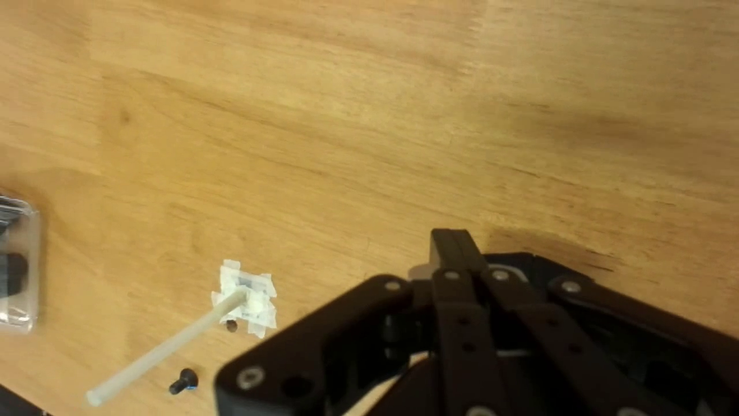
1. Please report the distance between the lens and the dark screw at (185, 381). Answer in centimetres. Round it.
30
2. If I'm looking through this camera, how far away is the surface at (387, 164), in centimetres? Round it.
22
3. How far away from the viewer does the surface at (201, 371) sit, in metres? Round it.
0.30
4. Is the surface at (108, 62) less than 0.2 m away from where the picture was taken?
no
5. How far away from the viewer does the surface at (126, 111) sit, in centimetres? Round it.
28
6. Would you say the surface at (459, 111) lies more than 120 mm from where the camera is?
yes
